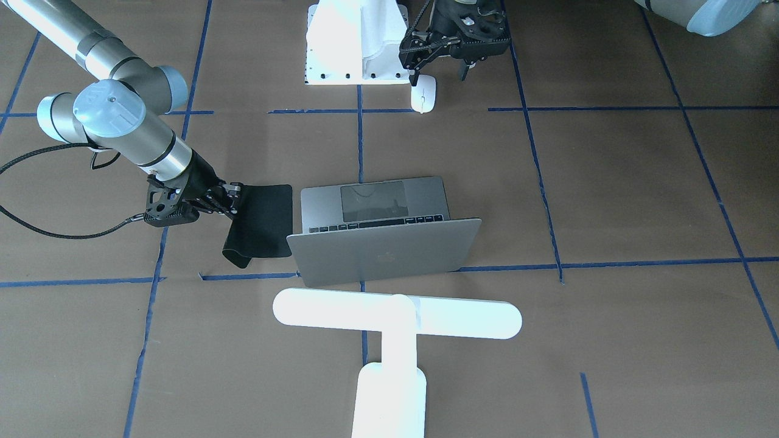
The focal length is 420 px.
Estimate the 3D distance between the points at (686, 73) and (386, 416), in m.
1.173
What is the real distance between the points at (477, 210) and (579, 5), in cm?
73.7
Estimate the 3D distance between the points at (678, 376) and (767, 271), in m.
0.328
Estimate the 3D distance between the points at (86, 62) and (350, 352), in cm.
67.2
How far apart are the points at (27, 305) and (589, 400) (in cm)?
104.6
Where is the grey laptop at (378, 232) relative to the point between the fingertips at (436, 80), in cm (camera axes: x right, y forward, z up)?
-9.9, -8.5, -26.5
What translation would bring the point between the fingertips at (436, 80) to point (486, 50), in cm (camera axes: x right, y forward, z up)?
5.0, -16.4, -1.4
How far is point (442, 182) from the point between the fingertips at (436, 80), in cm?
24.9
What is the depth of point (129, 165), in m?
0.914
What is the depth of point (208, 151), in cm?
93.1
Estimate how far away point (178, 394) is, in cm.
73.1
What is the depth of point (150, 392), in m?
0.730
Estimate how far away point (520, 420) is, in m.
0.734
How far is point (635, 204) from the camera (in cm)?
92.7
